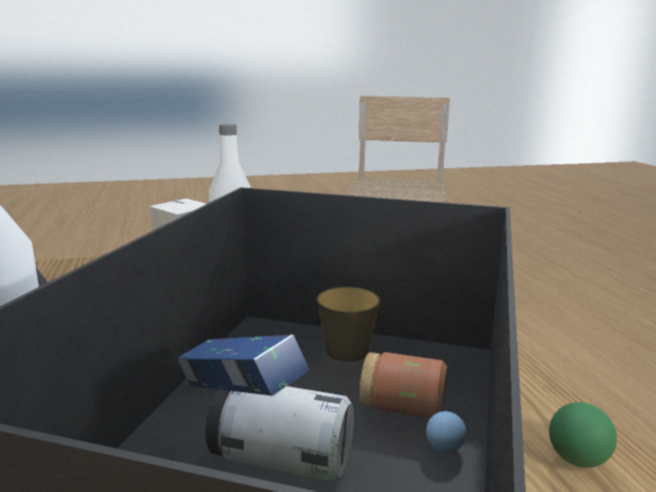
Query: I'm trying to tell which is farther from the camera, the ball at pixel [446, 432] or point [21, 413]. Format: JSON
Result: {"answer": "ball at pixel [446, 432]"}
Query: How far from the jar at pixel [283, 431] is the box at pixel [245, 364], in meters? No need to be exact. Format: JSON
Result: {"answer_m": 0.09}
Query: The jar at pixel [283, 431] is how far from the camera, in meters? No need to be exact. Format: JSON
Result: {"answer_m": 0.56}
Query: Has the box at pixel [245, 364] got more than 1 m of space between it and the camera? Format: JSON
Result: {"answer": false}
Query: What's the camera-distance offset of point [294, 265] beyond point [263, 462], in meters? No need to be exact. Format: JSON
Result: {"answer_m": 0.33}
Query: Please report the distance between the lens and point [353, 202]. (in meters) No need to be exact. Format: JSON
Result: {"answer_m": 0.84}
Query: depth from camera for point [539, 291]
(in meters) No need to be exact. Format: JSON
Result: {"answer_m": 2.68}
